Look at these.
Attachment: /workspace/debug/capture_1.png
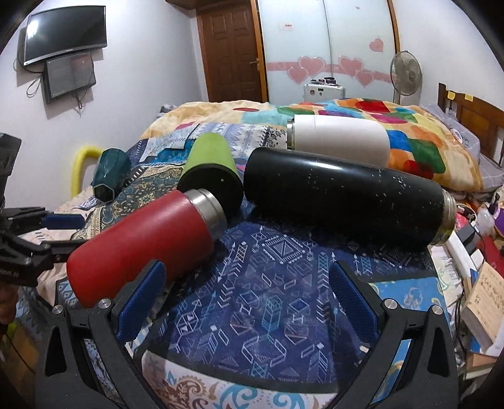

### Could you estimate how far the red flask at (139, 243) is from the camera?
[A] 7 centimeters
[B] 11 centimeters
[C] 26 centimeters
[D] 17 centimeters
B

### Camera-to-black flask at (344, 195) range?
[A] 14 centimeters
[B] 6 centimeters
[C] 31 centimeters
A

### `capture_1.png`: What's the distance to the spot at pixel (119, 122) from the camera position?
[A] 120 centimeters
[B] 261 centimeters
A

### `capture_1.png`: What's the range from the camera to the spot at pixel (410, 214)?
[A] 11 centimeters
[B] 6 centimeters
A

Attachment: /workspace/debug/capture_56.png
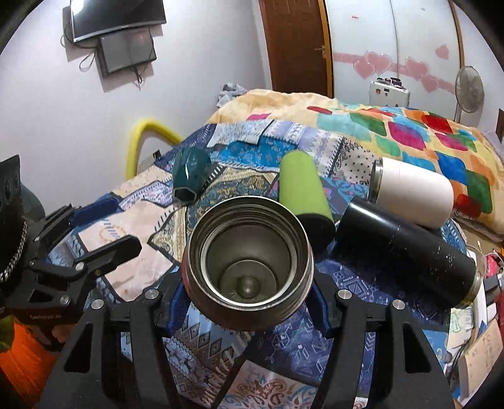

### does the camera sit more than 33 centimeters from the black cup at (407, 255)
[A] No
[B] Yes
A

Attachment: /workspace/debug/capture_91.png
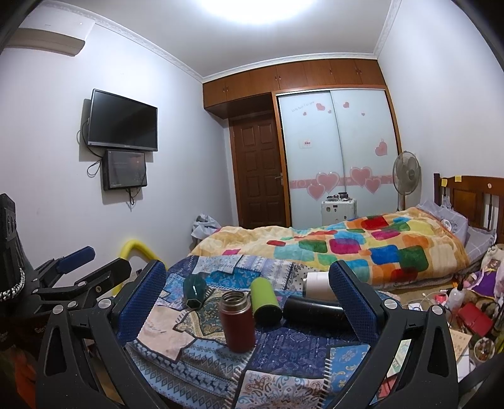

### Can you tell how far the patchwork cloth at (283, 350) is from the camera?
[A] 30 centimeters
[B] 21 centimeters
A

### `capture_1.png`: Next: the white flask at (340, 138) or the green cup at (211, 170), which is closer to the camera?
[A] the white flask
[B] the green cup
B

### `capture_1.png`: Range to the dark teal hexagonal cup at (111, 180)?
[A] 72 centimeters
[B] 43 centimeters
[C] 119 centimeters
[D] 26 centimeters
D

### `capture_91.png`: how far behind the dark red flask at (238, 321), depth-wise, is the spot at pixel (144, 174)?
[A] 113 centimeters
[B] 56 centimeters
A

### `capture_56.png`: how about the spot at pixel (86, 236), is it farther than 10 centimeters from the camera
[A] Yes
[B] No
A

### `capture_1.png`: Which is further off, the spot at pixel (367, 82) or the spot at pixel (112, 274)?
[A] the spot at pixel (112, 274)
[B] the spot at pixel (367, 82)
B

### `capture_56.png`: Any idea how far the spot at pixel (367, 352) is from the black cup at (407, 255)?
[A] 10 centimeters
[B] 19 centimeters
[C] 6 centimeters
A

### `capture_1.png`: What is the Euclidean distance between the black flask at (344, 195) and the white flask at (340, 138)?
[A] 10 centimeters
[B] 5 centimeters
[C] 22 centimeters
A

